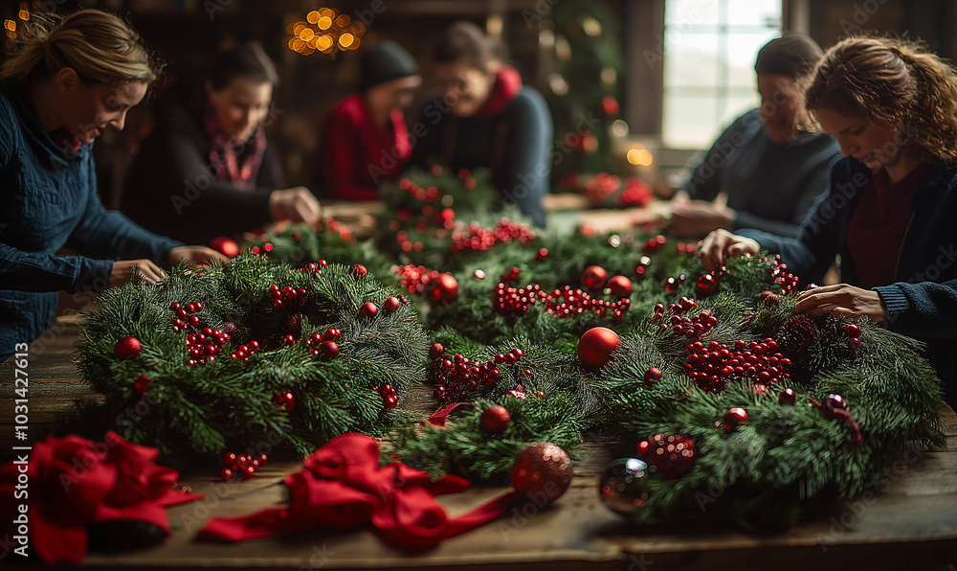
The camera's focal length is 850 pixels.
* **the person in red jacket at <369, 126> → the red ornament ball at <542, 472> length (feet):** 6.5
* **the red ribbon at <362, 499> width, estimated (feet):** 0.4
* **the red ornament ball at <542, 472> width, estimated (feet):** 0.3
* **breadth of the woman in dark jacket at <487, 120> (feet):** 1.4
